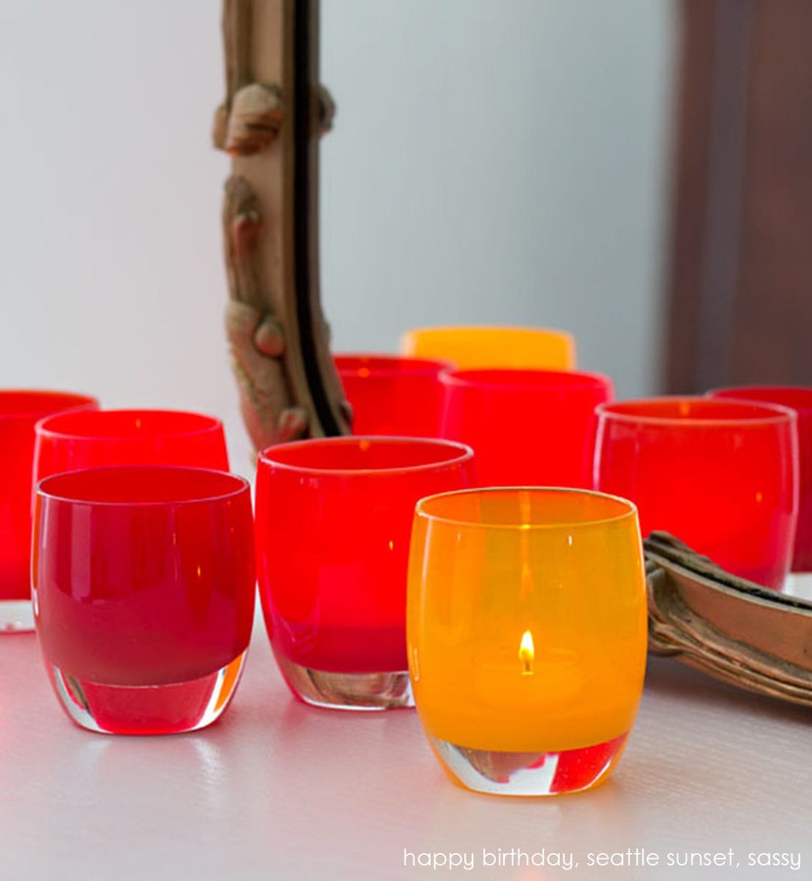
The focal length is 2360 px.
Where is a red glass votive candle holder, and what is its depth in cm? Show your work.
Pixel: (343, 559)
Endpoints: (325, 704), (359, 440)
Size in the image = sqrt((359 - 325)**2 + (704 - 440)**2) = 266 px
Actual size ~ 9.7 cm
Distance from the camera = focal length * actual size / size in the image = 2360 * 9.7 / 266 = 86.1 cm
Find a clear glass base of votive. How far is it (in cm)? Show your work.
Pixel: (146, 701)
Endpoints: (61, 705), (232, 694)
Size in the image = sqrt((232 - 61)**2 + (705 - 694)**2) = 171 px
Actual size ~ 6.1 cm
Distance from the camera = focal length * actual size / size in the image = 2360 * 6.1 / 171 = 84.2 cm
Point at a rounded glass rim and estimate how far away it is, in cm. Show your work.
Pixel: (527, 527)
Endpoints: (415, 507), (637, 509)
Size in the image = sqrt((637 - 415)**2 + (509 - 507)**2) = 222 px
Actual size ~ 7.4 cm
Distance from the camera = focal length * actual size / size in the image = 2360 * 7.4 / 222 = 78.7 cm
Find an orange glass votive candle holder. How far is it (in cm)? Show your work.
Pixel: (526, 636)
Endpoints: (523, 488), (531, 794)
Size in the image = sqrt((531 - 523)**2 + (794 - 488)**2) = 306 px
Actual size ~ 10.0 cm
Distance from the camera = focal length * actual size / size in the image = 2360 * 10.0 / 306 = 77.1 cm
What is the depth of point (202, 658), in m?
0.83
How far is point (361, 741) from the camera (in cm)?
84.2
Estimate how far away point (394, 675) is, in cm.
86.8
